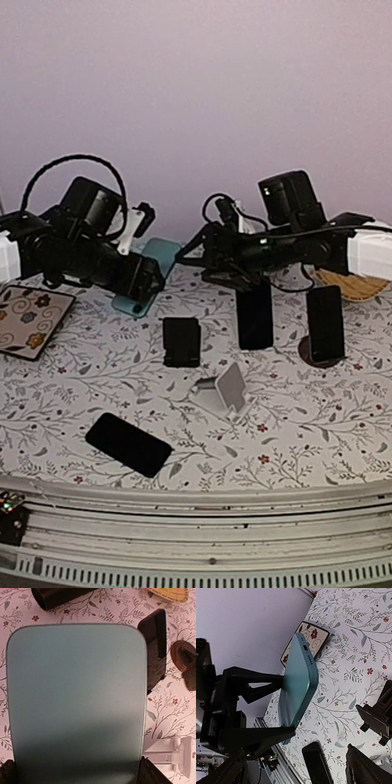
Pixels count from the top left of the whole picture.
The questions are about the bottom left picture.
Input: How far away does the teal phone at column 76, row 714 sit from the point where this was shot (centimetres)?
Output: 8.4 cm
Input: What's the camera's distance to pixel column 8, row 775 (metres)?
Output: 0.074 m
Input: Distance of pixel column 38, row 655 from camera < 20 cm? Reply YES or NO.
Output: YES
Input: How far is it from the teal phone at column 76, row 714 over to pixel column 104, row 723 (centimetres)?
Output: 1.4 cm
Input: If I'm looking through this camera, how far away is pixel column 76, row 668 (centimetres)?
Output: 8.2 cm
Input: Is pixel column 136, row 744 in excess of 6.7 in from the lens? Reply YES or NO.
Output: NO
